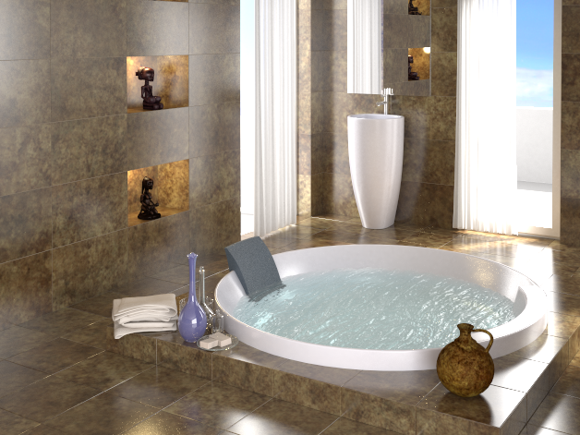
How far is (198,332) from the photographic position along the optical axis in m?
3.91

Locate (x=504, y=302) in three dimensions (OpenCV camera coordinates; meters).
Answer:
(1.19, 0.46, 4.57)

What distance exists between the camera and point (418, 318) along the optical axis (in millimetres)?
4336

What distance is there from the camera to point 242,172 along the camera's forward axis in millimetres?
7179

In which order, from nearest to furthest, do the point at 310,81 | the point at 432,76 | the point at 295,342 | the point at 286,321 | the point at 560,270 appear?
the point at 295,342 < the point at 286,321 < the point at 560,270 < the point at 432,76 < the point at 310,81

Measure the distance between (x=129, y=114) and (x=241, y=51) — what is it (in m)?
2.17

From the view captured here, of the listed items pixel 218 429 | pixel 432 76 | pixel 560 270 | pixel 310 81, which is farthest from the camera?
pixel 310 81

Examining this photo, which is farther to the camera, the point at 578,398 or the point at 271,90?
the point at 271,90

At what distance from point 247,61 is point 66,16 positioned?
104 inches

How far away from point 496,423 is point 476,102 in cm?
349

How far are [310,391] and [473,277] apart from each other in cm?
175

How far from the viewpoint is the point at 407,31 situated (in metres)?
6.36

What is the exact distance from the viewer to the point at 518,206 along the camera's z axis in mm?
7469

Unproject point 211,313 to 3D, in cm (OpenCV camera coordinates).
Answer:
(-38, 45, 407)

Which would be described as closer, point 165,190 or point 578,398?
point 578,398

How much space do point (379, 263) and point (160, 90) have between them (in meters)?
1.92

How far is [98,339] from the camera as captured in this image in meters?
4.34

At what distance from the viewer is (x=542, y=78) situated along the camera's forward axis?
2024 centimetres

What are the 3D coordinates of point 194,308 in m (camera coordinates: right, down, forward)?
(-0.44, 0.41, 3.90)

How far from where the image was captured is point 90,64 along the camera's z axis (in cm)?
467

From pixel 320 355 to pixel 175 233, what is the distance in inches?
84.4

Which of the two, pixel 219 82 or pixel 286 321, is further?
pixel 219 82

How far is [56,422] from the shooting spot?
11.4 ft
